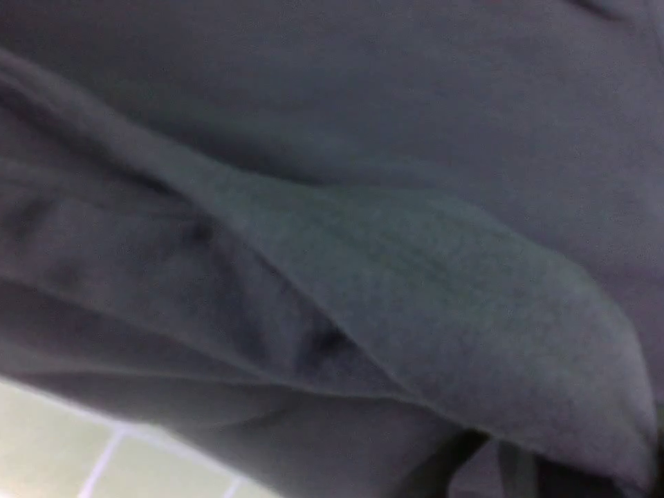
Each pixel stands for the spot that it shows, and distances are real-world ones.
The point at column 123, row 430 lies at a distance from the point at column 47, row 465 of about 3 centimetres.
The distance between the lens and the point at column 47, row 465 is 21 centimetres.
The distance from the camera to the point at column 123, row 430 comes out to 22 centimetres.
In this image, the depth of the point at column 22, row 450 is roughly 21 centimetres.
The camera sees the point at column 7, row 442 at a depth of 21 centimetres.
